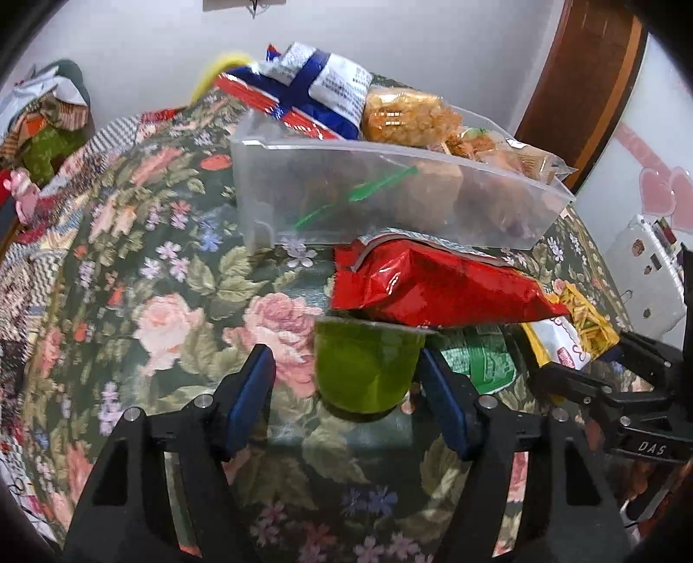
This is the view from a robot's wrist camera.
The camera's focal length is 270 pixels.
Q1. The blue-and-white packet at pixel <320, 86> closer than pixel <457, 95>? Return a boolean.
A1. True

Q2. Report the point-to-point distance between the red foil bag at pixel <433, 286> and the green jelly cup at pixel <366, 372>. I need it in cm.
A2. 4.1 centimeters.

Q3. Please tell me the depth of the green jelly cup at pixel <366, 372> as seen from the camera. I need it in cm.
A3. 9.6 centimeters.

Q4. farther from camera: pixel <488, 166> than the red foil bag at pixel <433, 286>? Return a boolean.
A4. True

